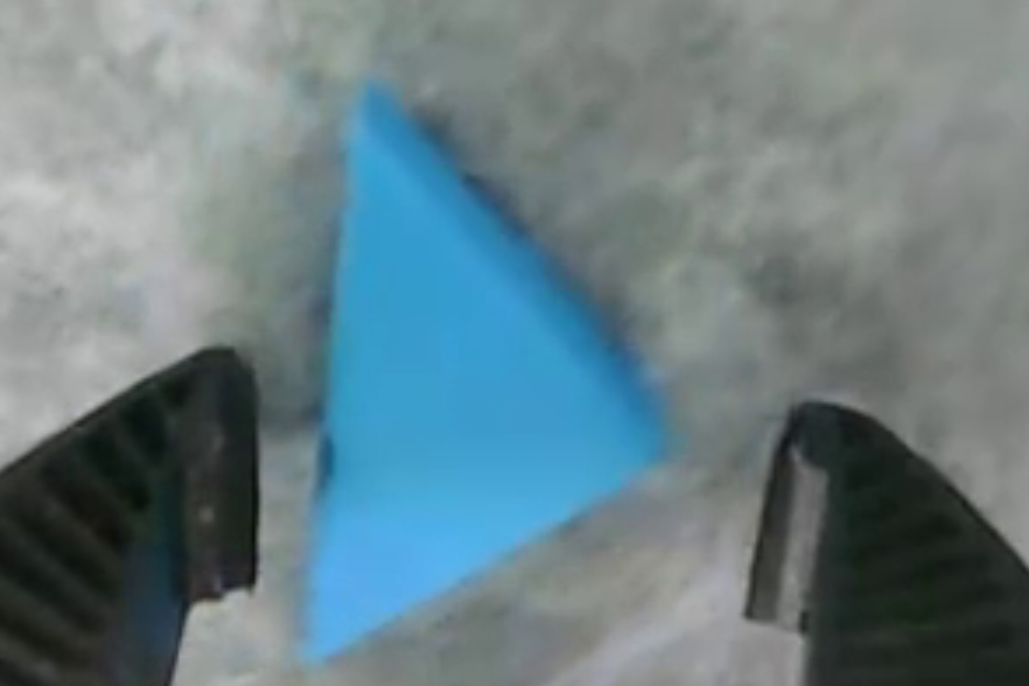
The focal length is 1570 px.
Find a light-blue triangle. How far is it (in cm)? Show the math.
Position in the image: (453, 365)
Opposite edges: (328, 371), (663, 402)
Size in pixels = √((663 − 328)² + (402 − 371)²) = 336 px
Actual size ≈ 2.5 cm
Depth = focal length × actual size ÷ size in pixels = 1570 × 2.5 ÷ 336 = 11.7 cm
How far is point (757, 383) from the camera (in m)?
0.116
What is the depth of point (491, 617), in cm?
12.7
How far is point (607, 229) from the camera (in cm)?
11.0
